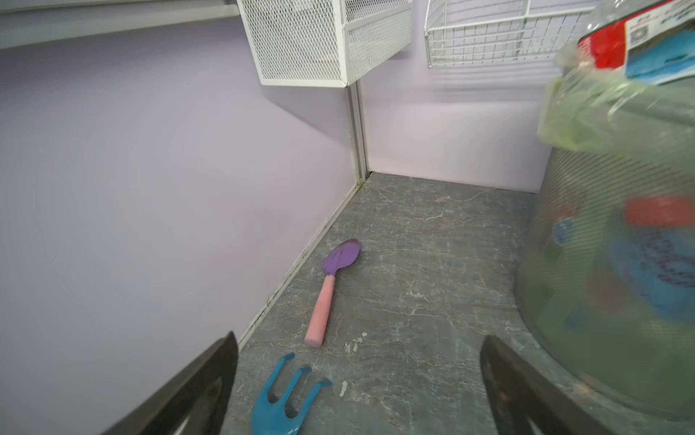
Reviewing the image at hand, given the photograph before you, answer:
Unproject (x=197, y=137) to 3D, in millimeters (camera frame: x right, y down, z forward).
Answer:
(-196, -90, 310)

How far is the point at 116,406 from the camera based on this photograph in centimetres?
27.8

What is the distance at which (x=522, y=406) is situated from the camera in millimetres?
72

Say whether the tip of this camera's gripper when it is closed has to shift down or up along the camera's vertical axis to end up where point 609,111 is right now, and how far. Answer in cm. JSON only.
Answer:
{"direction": "up", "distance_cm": 11.2}

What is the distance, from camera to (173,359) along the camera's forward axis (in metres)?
0.328

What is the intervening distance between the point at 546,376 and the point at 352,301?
0.853 ft

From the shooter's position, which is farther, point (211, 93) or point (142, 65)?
point (211, 93)

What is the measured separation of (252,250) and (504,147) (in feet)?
1.795

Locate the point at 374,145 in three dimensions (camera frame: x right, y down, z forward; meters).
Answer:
(0.062, -0.175, 0.671)

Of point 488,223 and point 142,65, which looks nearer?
point 142,65

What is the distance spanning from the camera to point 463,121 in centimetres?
53.8

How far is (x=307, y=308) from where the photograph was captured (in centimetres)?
40.5

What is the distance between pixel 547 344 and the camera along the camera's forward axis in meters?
0.303

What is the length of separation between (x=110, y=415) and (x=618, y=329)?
1.739 ft

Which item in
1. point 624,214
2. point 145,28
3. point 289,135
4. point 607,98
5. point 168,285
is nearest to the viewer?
point 607,98

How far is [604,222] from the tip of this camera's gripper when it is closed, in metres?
0.235

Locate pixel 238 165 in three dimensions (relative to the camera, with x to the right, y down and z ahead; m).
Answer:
(-0.173, -0.068, 0.372)

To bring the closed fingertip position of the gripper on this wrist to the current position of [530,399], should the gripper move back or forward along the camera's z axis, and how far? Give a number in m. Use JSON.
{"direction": "back", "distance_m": 0.026}

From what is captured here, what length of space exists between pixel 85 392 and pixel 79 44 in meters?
0.312

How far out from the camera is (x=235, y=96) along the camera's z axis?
344 mm

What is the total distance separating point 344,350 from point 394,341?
0.237 ft

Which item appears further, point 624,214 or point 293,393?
point 293,393

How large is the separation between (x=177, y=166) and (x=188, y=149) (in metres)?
0.023

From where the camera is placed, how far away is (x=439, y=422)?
27.5 centimetres

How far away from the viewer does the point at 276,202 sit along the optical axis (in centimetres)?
45.8

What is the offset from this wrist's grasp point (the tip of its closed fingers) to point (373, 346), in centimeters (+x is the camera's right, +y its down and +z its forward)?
(3.0, 12.4, 25.2)

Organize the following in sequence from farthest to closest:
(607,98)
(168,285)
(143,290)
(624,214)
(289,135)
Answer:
(289,135) > (168,285) > (143,290) > (624,214) > (607,98)
